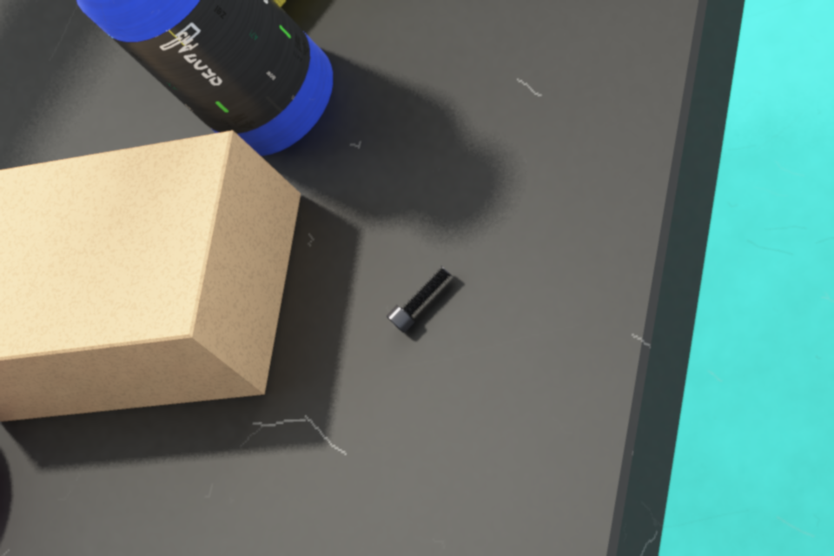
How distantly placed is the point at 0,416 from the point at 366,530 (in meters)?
0.156

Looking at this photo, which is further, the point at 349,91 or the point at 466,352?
the point at 349,91

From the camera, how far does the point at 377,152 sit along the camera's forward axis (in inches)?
29.40

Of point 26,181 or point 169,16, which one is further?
point 26,181

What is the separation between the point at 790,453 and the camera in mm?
1486

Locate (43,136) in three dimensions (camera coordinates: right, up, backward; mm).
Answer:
(-136, 51, -830)

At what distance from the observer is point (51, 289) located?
0.728m

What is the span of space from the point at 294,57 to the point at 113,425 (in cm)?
13.4

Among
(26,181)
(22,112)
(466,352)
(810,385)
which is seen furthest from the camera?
(810,385)

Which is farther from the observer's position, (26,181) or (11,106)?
(11,106)

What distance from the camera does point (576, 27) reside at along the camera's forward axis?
730 millimetres

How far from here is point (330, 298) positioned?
728mm

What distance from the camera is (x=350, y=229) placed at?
0.737m

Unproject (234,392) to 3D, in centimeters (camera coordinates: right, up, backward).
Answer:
(-5.8, -3.6, -72.3)

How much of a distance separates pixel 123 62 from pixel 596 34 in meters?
0.193

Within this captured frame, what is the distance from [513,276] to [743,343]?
86.8cm

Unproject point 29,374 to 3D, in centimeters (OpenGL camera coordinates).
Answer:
(-12.4, -3.1, -73.3)

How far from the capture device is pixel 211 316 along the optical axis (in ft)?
2.298

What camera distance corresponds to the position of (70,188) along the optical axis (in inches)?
29.35

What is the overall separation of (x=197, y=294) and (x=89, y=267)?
0.047 metres

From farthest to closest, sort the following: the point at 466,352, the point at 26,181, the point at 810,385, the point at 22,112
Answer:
1. the point at 810,385
2. the point at 22,112
3. the point at 26,181
4. the point at 466,352

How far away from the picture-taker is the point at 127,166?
2.419ft

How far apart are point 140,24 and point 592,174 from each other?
14.7 cm
